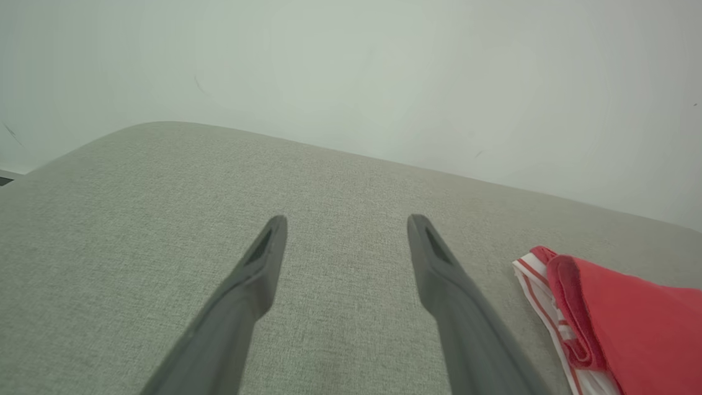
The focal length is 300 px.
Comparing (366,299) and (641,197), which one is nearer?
(366,299)

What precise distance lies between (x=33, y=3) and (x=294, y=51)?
0.518 meters

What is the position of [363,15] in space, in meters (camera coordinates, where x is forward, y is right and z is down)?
(0.540, 0.023, -0.320)

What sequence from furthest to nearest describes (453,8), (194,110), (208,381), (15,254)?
1. (194,110)
2. (453,8)
3. (15,254)
4. (208,381)

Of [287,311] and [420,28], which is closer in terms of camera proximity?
[287,311]

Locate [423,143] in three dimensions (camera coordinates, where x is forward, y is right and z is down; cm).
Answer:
(63.9, 15.4, -11.3)

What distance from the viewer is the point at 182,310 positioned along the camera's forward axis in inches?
7.36

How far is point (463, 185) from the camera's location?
1.436 feet

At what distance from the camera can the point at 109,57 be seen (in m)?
0.581

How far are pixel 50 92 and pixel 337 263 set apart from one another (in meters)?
0.793

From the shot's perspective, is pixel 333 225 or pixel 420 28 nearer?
pixel 333 225

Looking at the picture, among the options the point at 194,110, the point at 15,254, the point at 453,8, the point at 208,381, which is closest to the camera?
the point at 208,381

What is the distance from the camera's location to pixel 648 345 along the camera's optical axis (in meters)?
0.191

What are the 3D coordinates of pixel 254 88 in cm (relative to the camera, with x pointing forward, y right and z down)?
(60.1, -19.1, -21.7)

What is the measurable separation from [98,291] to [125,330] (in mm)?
41

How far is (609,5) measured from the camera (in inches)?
20.25

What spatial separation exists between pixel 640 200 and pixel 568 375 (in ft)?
2.348

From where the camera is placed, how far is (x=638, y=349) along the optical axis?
190 mm

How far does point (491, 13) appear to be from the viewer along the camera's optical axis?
0.530m

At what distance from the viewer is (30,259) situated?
199 millimetres

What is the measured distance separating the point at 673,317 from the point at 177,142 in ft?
1.748

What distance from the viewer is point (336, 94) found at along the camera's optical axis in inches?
23.66

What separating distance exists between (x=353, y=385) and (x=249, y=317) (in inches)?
4.99
